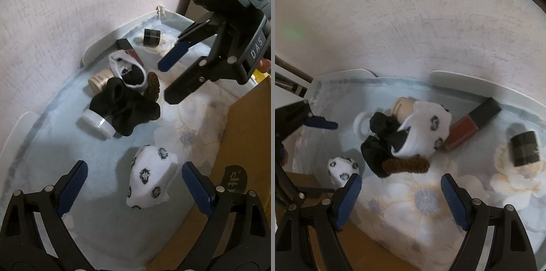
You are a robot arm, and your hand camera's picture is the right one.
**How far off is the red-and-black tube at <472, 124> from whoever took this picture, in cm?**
11.1

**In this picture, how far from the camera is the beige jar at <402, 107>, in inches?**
5.3

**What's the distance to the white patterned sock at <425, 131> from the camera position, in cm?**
10.9

